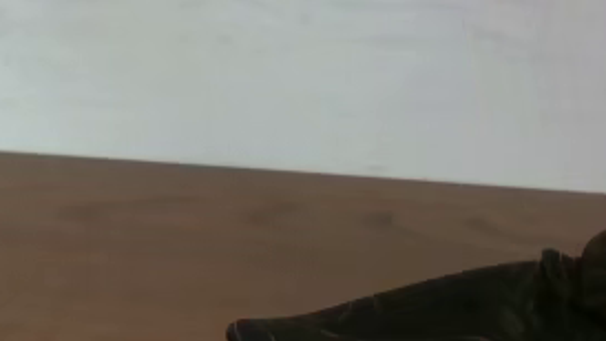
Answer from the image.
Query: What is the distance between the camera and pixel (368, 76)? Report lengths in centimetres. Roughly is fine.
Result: The depth is 60 centimetres.
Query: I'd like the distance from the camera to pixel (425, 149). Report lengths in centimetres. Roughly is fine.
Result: It's roughly 62 centimetres from the lens.
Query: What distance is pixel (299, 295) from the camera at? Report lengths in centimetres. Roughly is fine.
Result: 45 centimetres from the camera.
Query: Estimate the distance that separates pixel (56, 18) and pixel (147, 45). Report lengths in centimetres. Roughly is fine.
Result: It comes to 8 centimetres.
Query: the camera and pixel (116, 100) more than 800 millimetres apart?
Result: No
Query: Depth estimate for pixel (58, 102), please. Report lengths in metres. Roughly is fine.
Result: It's roughly 0.59 metres from the lens.
